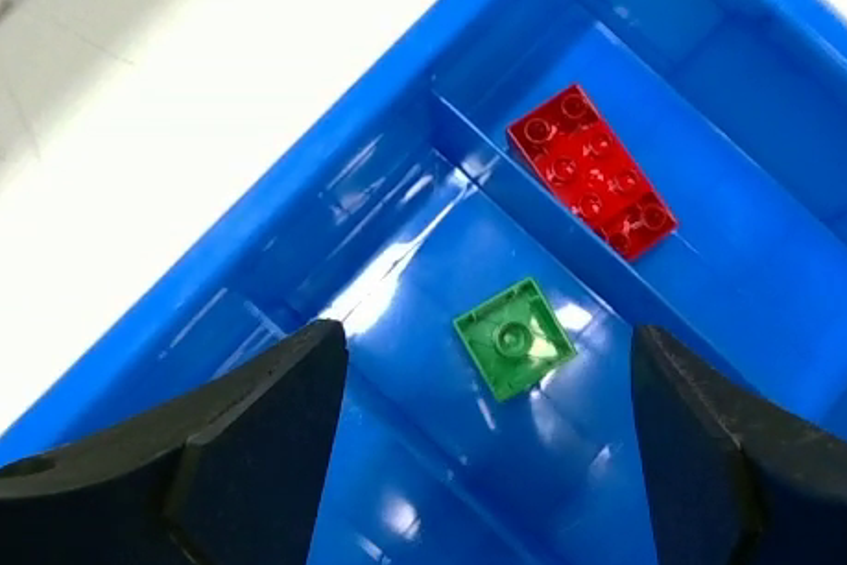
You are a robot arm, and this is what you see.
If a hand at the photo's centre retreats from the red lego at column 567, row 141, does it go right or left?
left
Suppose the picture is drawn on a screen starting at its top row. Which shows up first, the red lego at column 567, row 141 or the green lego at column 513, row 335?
the red lego
